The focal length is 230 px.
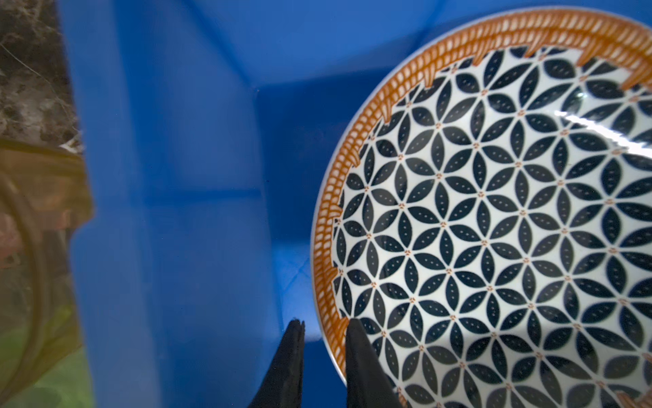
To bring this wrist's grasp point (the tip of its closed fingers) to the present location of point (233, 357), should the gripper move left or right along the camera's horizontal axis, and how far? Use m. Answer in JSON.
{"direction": "left", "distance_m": 0.034}

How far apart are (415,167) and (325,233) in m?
0.064

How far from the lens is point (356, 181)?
12.9 cm

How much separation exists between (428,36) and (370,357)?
131 mm

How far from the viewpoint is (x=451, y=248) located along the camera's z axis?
5.39 inches

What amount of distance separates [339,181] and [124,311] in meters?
0.094

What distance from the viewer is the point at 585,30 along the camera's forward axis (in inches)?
4.15

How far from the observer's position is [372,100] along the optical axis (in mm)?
114

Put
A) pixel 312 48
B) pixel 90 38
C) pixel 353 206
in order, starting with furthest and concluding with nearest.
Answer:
pixel 353 206, pixel 312 48, pixel 90 38

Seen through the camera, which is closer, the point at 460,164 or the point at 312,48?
the point at 312,48

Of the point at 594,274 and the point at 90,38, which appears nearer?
the point at 90,38

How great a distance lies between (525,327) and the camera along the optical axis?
135 mm

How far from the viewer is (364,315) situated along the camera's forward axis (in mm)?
132

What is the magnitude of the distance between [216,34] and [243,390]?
5.31 inches

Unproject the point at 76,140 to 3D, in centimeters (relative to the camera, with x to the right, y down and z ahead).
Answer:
(-16.1, -3.9, 14.9)

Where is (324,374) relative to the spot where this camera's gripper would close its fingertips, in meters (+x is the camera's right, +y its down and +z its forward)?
(0.001, 0.053, 0.056)

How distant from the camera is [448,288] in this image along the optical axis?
5.42 inches

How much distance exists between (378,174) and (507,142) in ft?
0.246

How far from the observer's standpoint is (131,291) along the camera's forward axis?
5.3cm

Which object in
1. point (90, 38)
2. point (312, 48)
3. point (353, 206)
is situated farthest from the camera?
point (353, 206)

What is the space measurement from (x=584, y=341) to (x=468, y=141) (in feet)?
0.408

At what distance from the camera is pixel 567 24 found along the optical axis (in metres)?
0.105

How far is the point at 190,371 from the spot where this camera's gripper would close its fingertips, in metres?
0.048

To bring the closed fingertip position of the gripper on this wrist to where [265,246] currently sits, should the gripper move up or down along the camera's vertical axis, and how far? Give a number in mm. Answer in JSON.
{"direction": "up", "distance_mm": 27}

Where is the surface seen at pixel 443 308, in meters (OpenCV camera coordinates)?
(0.072, 0.059, 0.138)

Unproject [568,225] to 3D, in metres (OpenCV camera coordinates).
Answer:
(0.142, 0.012, 0.132)

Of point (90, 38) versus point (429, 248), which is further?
point (429, 248)
